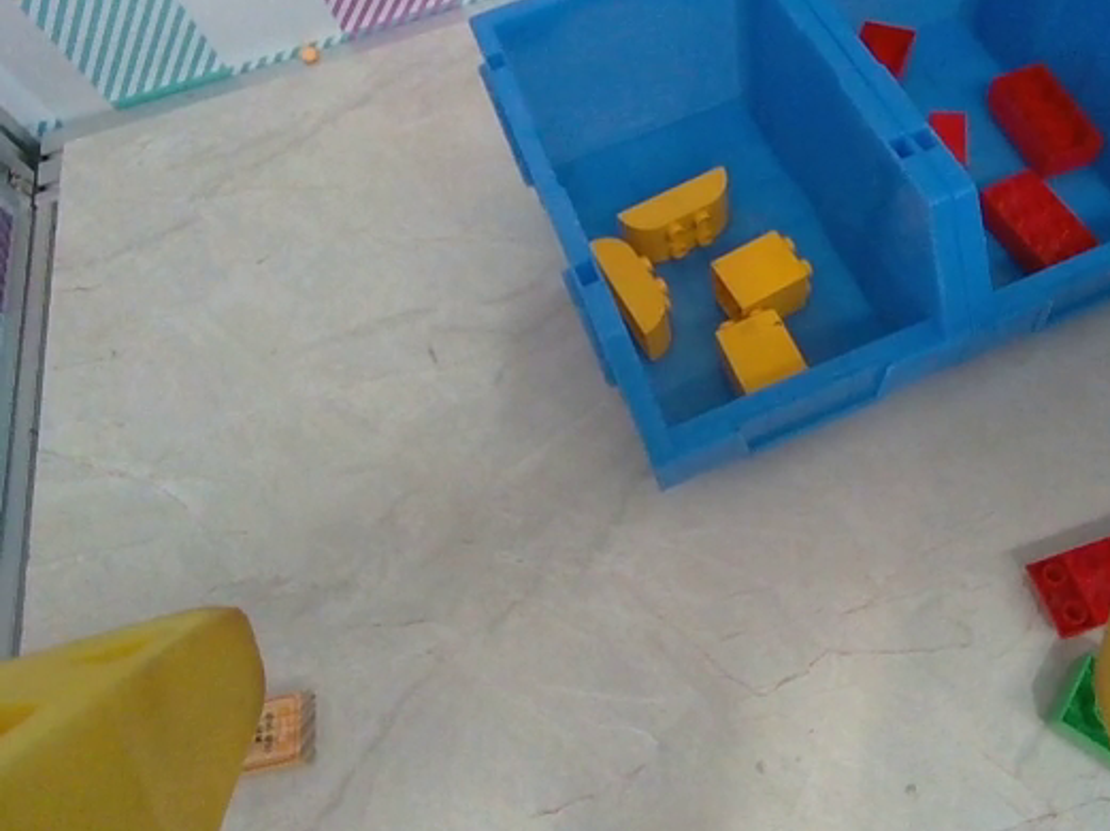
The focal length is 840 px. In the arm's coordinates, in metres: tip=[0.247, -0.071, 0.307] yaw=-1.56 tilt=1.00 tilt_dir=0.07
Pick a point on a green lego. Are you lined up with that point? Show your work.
Green lego: pixel (1072, 717)
Where the gripper would land if lowered vertically: (740, 789)
Offset right in the image ≈ 0.131 m
Offset up in the image ≈ 0.022 m
Image right, in the arm's axes = (cos(yaw), sin(yaw)) = (cos(-1.56), sin(-1.56)) = (0.011, -1.000)
Image up, in the arm's axes = (-sin(yaw), cos(yaw)) = (1.000, 0.011)
Move = offset right × image right + offset up × image up = 0.131 × (0.011, -1.000) + 0.022 × (1.000, 0.011) = (0.023, -0.131) m
Target = tip + move = (0.247, -0.071) + (0.023, -0.131) = (0.270, -0.202) m
Length of the move = √(0.023² + (-0.131)²) = 0.133 m
Lined up (within 0.02 m)? 0.133 ≥ 0.02, so no
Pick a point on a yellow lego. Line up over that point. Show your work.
Yellow lego: pixel (678, 220)
Where the gripper would land if lowered vertically: (740, 789)
Offset right in the image ≈ -0.018 m
Offset up in the image ≈ 0.262 m
Image right, in the arm's axes = (cos(yaw), sin(yaw)) = (cos(-1.56), sin(-1.56)) = (0.011, -1.000)
Image up, in the arm's axes = (-sin(yaw), cos(yaw)) = (1.000, 0.011)
Move = offset right × image right + offset up × image up = -0.018 × (0.011, -1.000) + 0.262 × (1.000, 0.011) = (0.262, 0.021) m
Target = tip + move = (0.247, -0.071) + (0.262, 0.021) = (0.509, -0.050) m
Length of the move = √(0.262² + 0.021²) = 0.263 m
Lined up before the move (within 0.02 m)? 0.263 ≥ 0.02, so no
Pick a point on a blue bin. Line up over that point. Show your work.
Blue bin: pixel (674, 64)
Where the gripper would land if lowered vertically: (740, 789)
Offset right in the image ≈ -0.018 m
Offset up in the image ≈ 0.361 m
Image right, in the arm's axes = (cos(yaw), sin(yaw)) = (cos(-1.56), sin(-1.56)) = (0.011, -1.000)
Image up, in the arm's axes = (-sin(yaw), cos(yaw)) = (1.000, 0.011)
Move = offset right × image right + offset up × image up = -0.018 × (0.011, -1.000) + 0.361 × (1.000, 0.011) = (0.361, 0.022) m
Target = tip + move = (0.247, -0.071) + (0.361, 0.022) = (0.608, -0.049) m
Length of the move = √(0.361² + 0.022²) = 0.362 m
Lined up before the move (within 0.02 m)? 0.362 ≥ 0.02, so no
